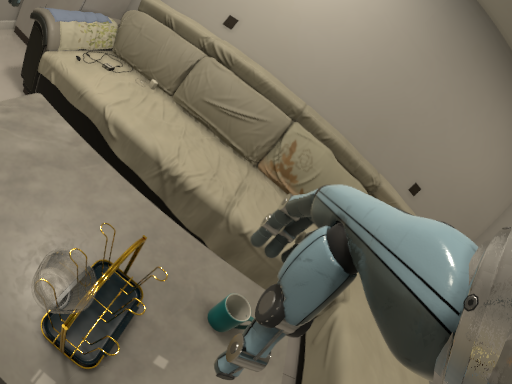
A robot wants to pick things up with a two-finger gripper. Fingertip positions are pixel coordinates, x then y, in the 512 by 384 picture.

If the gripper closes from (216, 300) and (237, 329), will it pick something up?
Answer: Yes

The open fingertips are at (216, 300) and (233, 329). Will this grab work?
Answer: Yes

